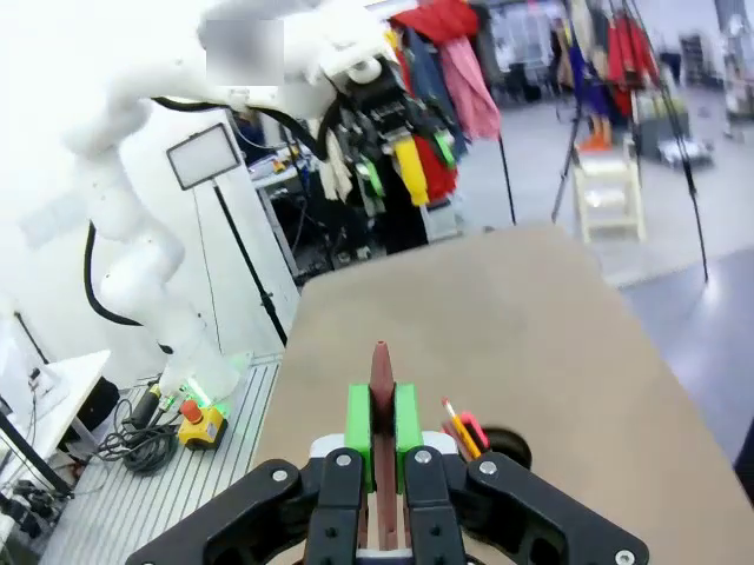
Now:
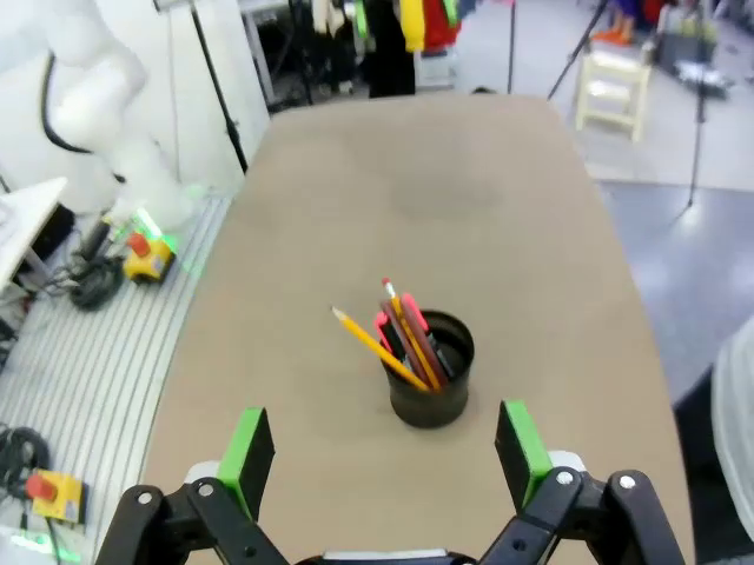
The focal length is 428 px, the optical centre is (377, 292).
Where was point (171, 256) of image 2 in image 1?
[224, 422]
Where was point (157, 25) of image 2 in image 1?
[184, 203]
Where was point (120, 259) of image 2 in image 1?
[173, 427]
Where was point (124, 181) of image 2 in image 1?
[171, 352]
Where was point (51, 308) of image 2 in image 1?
[104, 473]
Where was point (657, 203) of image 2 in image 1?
[675, 290]
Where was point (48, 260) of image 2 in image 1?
[95, 431]
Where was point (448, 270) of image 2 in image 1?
[494, 393]
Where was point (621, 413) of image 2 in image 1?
[680, 475]
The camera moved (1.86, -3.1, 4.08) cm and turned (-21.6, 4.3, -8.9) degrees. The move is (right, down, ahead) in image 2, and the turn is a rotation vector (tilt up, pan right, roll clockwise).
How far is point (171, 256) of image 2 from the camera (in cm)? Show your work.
Match in image 1: (224, 422)
Lens distortion: too large to triangulate
Estimated depth ≈ 81.5 cm
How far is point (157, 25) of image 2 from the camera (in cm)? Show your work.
Match in image 1: (184, 203)
Lens distortion: too large to triangulate
Estimated depth ≈ 134.9 cm
